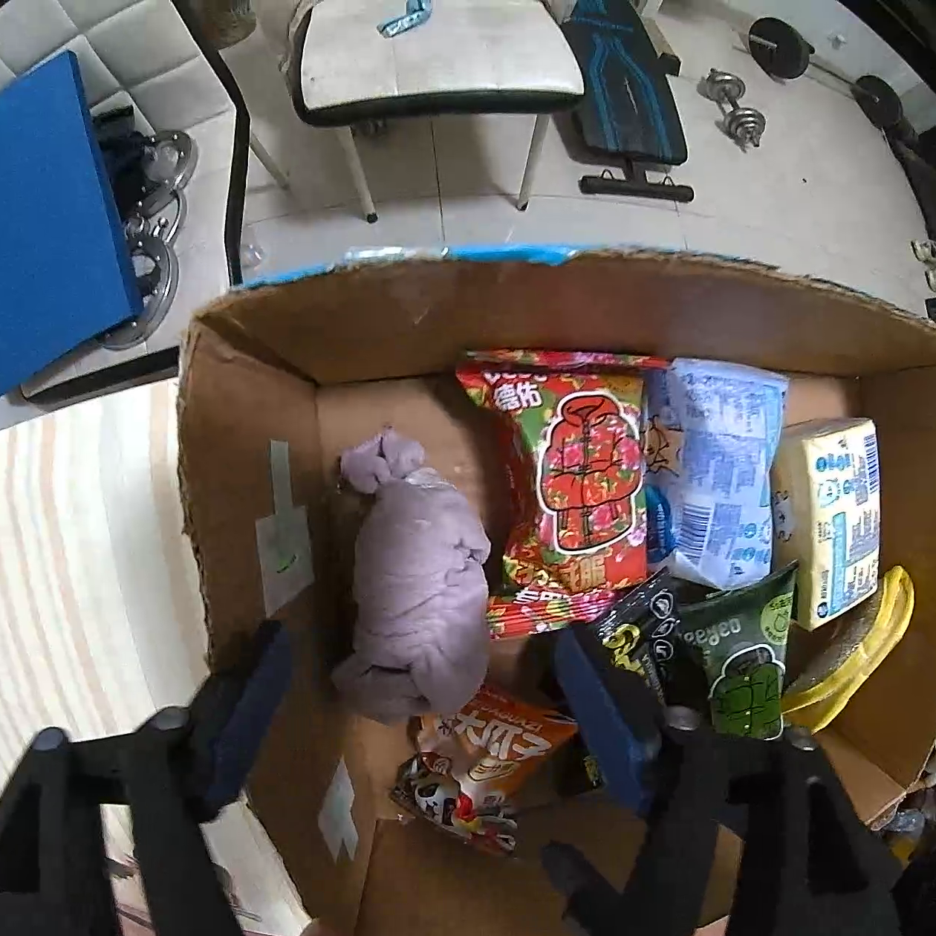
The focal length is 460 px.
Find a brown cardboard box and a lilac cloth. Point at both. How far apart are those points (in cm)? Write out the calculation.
Brown cardboard box: pixel (309, 363), depth: about 14.2 cm
Lilac cloth: pixel (420, 591), depth: about 15.3 cm
Gap in the image plane: about 8.4 cm
Depth gap = 15.3 - 14.2 = 1.1 cm
Straight-line distance = sqrt(gap in the image plane^2 + depth gap^2) = sqrt(8.4^2 + 1.1^2) = 8.5 cm
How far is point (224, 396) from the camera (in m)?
0.105
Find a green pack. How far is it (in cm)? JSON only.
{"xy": [735, 631], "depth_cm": 16.1}
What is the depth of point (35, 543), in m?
0.212
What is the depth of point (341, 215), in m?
0.838
